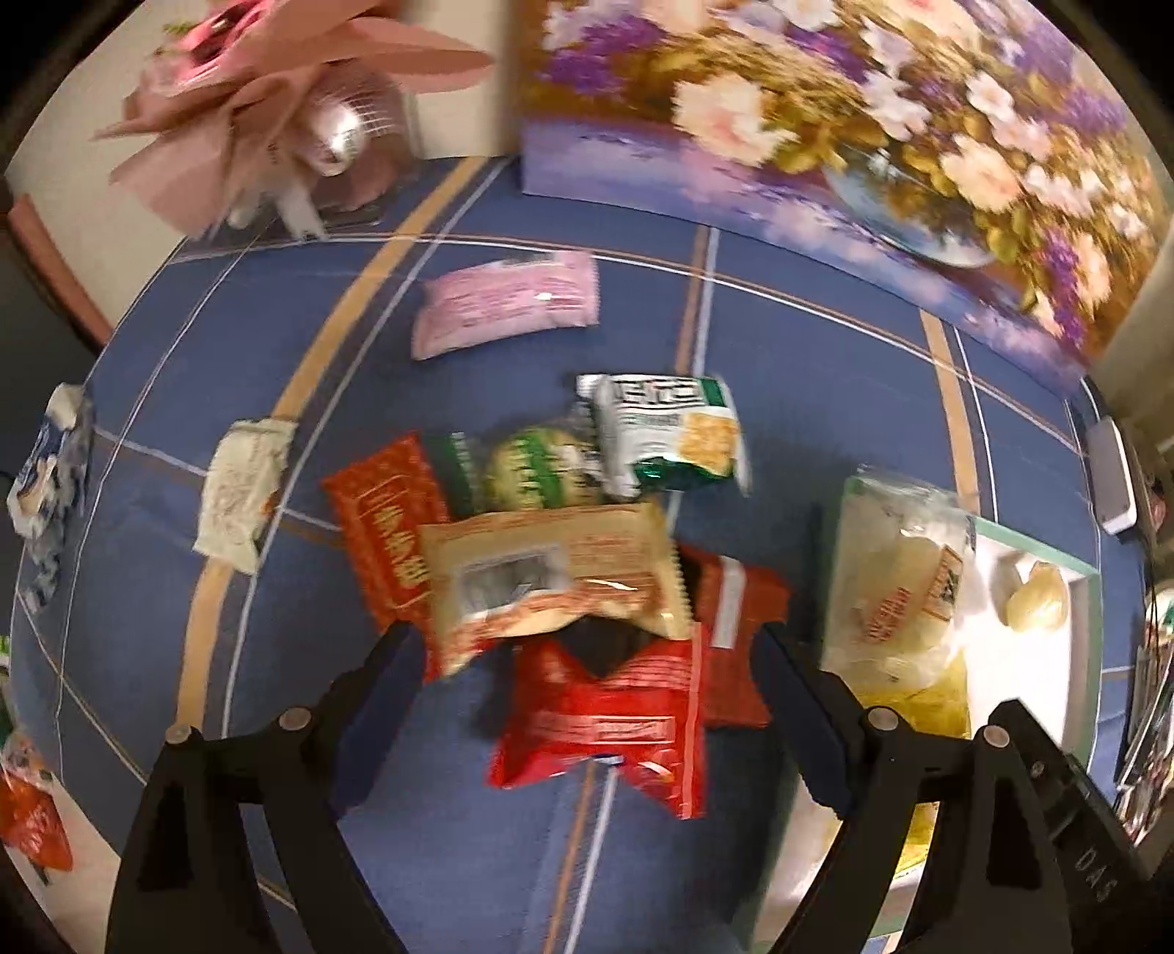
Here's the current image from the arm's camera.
Question: From the camera, which is not to the left of the other, the cream packet seen at (239, 495) or the red packet seen at (608, 726)?
Answer: The red packet.

Question: Which of the cream packet seen at (239, 495) or the green-white cracker packet seen at (668, 434) could be slid left, as the camera sees it, without getting any closer to the other?
Answer: The cream packet.

